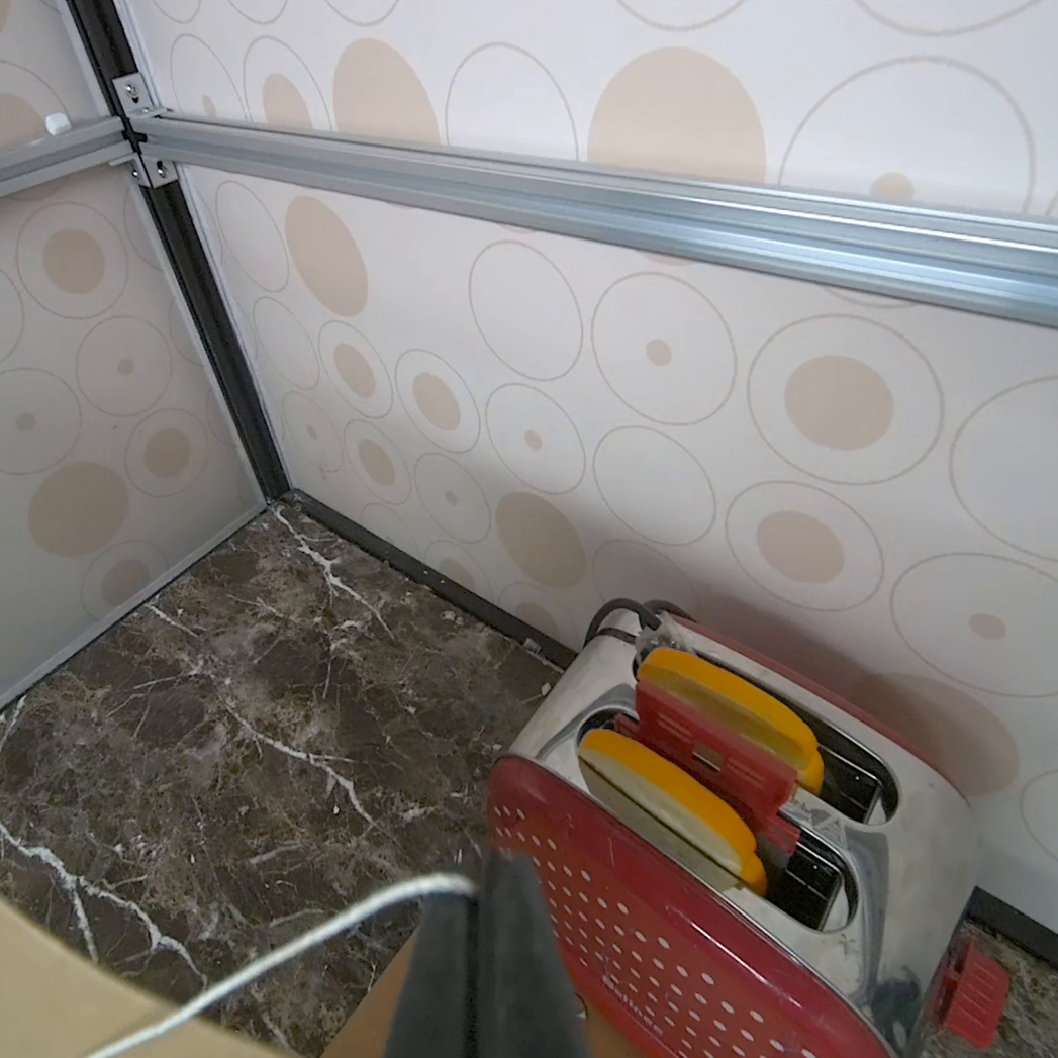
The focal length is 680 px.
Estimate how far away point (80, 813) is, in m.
0.60
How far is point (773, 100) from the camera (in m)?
0.33
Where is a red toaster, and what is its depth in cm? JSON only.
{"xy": [785, 1004], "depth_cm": 30.7}
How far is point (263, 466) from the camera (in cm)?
91.0
